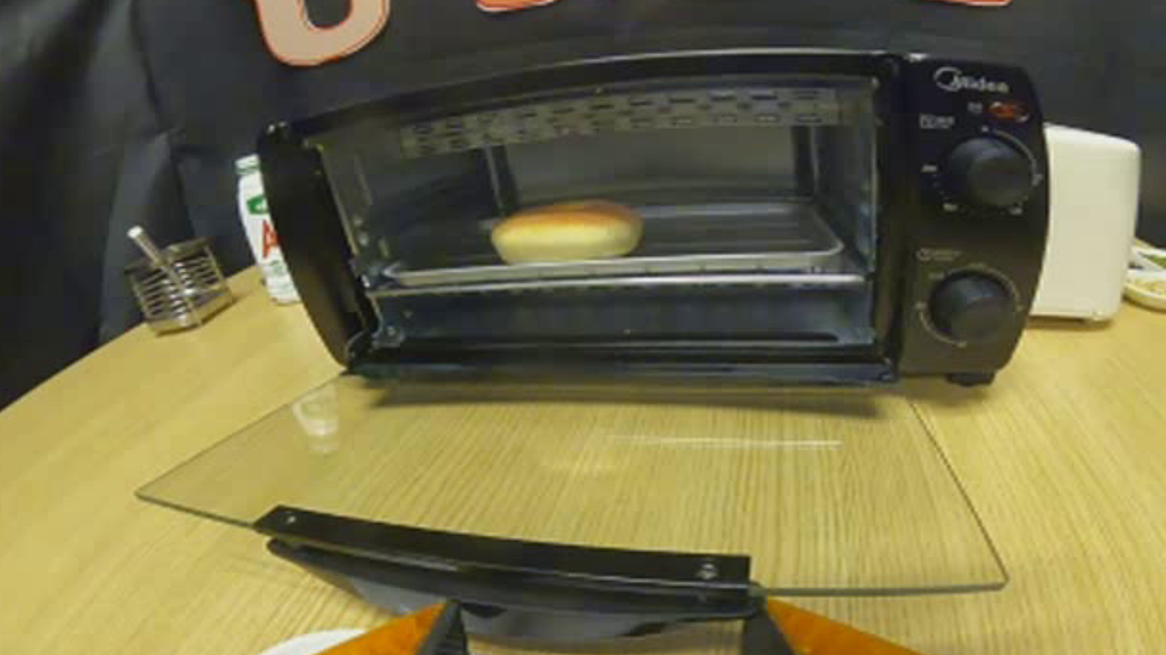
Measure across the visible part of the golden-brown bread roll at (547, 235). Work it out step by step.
Physical size: about 7.9 cm
Opposite edges: (491, 241), (642, 226)
Size in the image = sqrt((642 - 491)^2 + (241 - 226)^2) = 152 px
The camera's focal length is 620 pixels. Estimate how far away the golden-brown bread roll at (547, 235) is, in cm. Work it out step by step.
Distance from the camera = focal length * physical size / size in the image = 620 * 7.9 / 152 = 32.2 cm
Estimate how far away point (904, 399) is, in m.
0.285
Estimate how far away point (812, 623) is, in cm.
12.5
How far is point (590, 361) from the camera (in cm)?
31.8
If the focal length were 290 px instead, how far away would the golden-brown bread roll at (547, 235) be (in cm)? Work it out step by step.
Distance from the camera = focal length * physical size / size in the image = 290 * 7.9 / 152 = 15.1 cm
